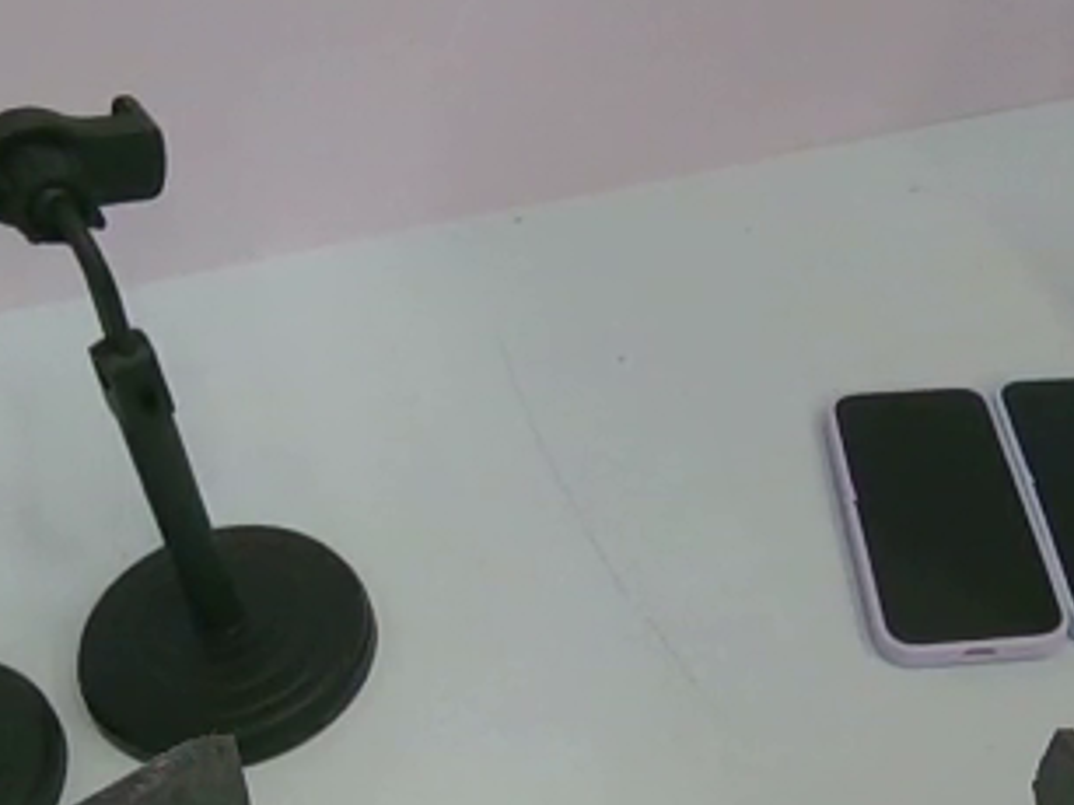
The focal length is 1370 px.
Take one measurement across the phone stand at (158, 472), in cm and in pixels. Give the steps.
Actual size ≈ 23.2 cm
Edges: (20, 108), (268, 759)
Size in pixels = √((268 - 20)² + (759 - 108)²) = 697 px
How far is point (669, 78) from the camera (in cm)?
70.7
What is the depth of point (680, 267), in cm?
69.7
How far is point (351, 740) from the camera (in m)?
0.505
